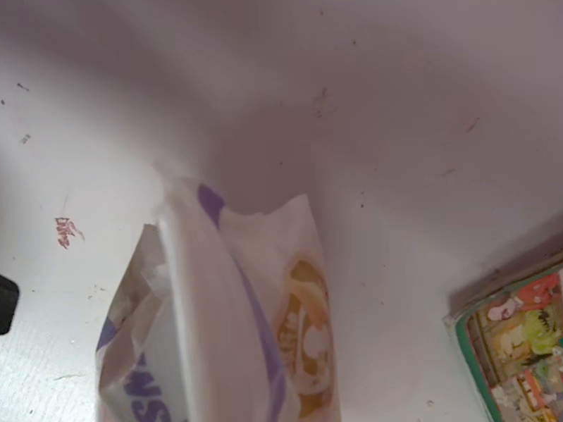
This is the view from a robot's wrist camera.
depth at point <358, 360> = 27 cm
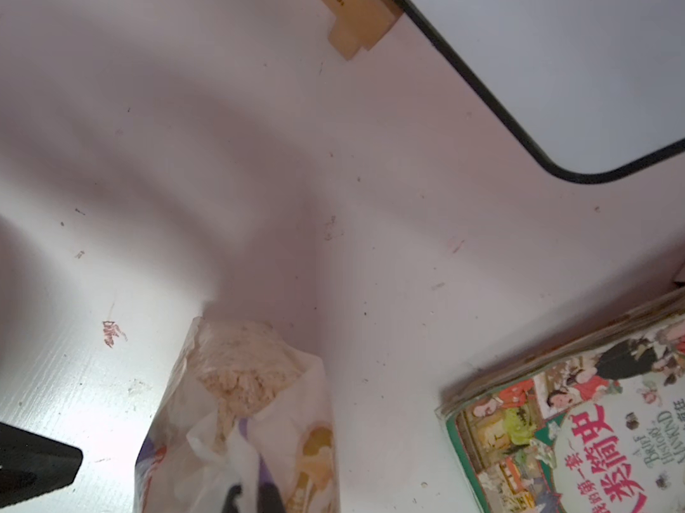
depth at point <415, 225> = 30 cm
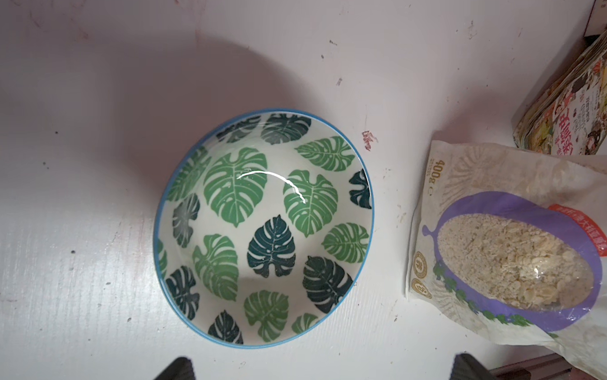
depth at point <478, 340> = 38 cm
